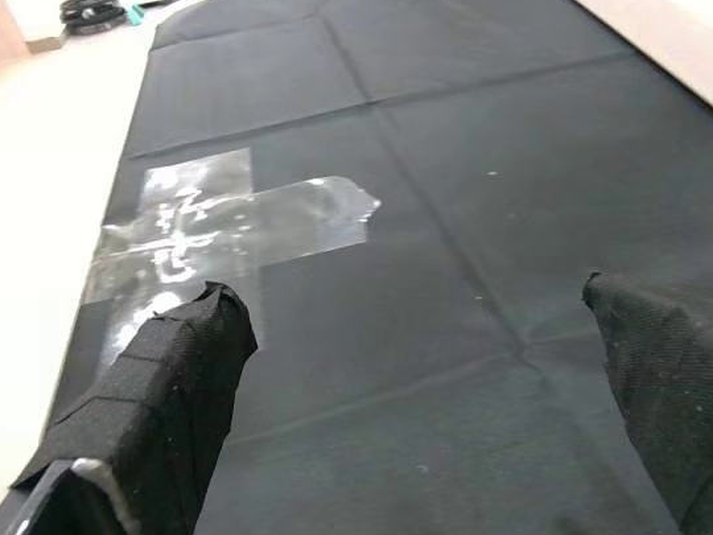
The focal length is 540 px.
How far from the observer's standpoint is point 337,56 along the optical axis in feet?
1.39

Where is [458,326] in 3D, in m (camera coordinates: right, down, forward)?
(0.038, 0.022, 0.200)

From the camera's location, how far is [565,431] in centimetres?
16.3

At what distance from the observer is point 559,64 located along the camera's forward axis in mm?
359

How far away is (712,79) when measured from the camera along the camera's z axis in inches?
11.38

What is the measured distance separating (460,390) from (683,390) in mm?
109

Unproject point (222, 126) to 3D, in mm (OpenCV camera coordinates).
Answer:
(-86, -91, 354)

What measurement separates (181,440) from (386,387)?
0.12 metres

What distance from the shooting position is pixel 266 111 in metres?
0.36

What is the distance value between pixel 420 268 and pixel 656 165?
0.436 feet

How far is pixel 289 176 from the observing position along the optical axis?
0.30m

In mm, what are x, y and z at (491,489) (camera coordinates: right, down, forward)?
(38, 63, 154)

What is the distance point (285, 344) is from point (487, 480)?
87mm

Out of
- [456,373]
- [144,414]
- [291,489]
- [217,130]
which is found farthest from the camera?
[217,130]

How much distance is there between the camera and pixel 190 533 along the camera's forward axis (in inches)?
3.05

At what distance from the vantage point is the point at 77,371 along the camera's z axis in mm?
214

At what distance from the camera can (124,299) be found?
0.788 feet

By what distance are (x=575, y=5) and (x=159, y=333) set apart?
475mm

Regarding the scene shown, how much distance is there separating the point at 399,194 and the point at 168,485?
213mm

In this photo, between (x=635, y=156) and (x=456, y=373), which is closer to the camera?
(x=456, y=373)

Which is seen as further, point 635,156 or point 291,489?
point 635,156

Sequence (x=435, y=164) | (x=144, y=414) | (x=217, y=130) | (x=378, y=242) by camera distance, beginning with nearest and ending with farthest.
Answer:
(x=144, y=414)
(x=378, y=242)
(x=435, y=164)
(x=217, y=130)

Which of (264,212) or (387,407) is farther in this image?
(264,212)
